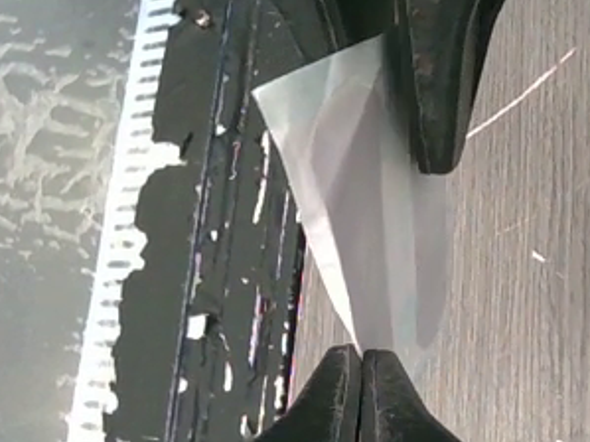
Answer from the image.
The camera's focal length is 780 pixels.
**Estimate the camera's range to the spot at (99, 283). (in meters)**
0.439

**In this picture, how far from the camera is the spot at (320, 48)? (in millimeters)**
125

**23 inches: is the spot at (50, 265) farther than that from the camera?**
Nope.

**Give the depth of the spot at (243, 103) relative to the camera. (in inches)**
16.9

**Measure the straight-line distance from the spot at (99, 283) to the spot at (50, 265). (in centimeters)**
4.1

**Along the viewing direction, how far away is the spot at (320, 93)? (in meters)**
0.121

